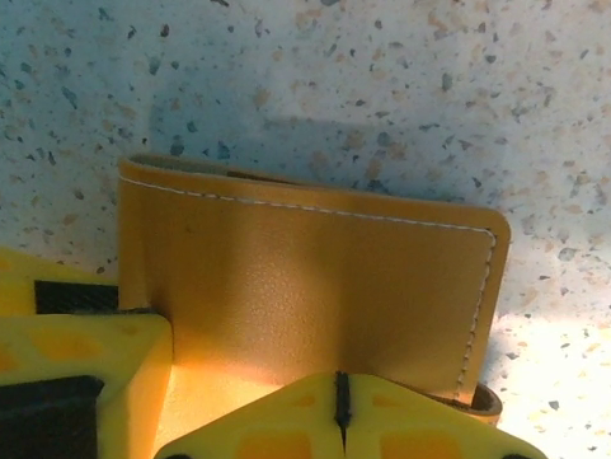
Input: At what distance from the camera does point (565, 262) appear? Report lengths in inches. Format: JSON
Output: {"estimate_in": 4.0}
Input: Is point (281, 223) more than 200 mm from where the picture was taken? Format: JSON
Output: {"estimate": false}
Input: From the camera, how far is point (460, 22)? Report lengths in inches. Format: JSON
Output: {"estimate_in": 3.4}
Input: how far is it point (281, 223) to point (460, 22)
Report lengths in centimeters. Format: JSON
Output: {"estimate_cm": 4.9}
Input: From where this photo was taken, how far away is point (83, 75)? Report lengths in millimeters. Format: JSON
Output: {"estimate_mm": 101}
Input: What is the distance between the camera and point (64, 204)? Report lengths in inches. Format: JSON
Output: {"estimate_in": 4.4}
